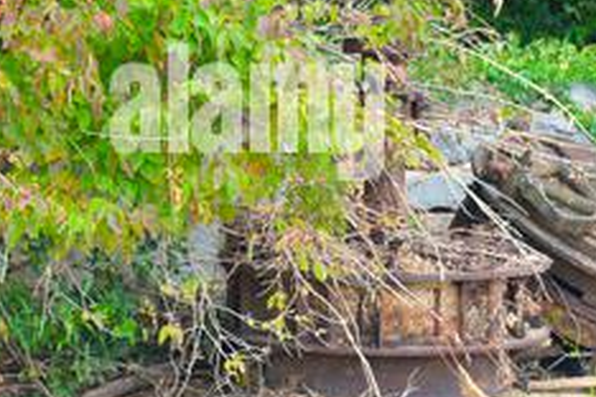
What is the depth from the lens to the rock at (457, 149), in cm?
1003.1
